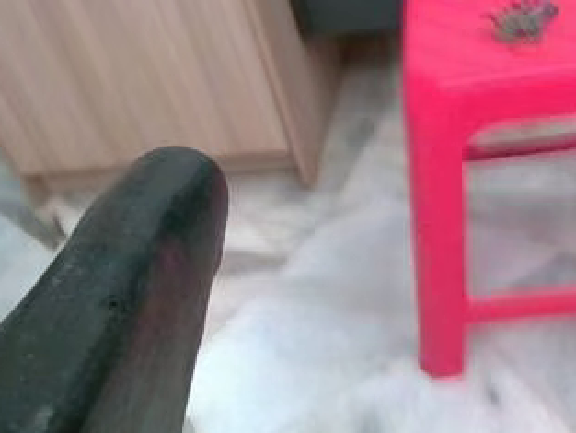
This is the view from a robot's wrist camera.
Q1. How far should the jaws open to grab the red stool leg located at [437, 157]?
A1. Roughly 5.9 cm.

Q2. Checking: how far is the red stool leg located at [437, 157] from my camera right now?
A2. Roughly 79.2 cm.

